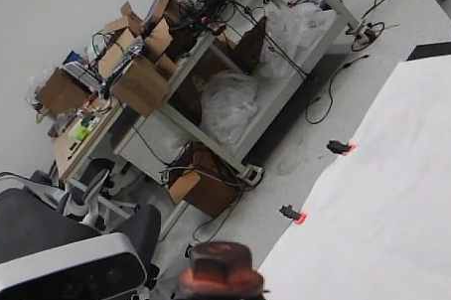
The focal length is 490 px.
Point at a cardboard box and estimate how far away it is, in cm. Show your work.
Position in the image: (142, 88)
Edges: (124, 72), (161, 102)
Apparent size = √((161 - 124)² + (102 - 72)²) = 48 px
Real size ≈ 22.4 cm
Distance from the camera = focal length · real size / apparent size = 490 · 22.4 / 48 = 228.7 cm
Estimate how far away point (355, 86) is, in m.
2.423
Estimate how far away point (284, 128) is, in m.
2.763
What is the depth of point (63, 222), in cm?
240.4
